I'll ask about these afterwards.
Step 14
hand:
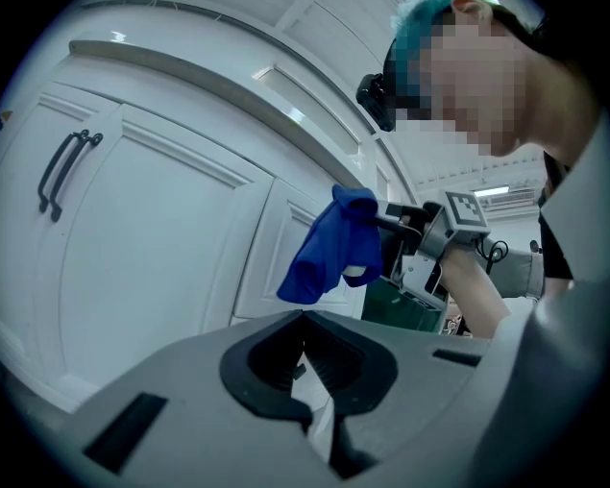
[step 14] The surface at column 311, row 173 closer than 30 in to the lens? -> yes
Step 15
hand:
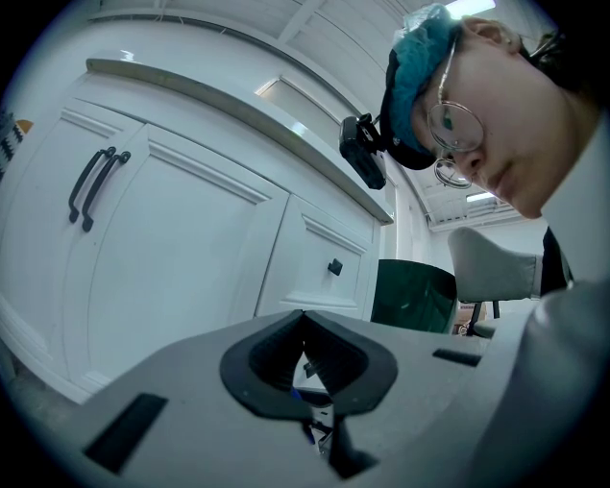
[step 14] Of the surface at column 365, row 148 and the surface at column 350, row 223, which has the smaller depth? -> the surface at column 350, row 223
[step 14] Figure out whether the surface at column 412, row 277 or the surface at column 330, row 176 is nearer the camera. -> the surface at column 412, row 277
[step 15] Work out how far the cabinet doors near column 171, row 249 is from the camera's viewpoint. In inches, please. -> 6.1 in
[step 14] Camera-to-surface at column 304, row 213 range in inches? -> 10.4 in
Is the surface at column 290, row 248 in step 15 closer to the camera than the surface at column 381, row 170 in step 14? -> yes
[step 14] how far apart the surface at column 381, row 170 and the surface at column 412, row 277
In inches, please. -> 112.9 in
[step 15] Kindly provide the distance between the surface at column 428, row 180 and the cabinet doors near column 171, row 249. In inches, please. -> 151.1 in
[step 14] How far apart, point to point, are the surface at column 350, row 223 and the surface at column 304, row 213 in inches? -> 4.2 in
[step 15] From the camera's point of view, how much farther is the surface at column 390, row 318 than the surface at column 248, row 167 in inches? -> 16.7 in
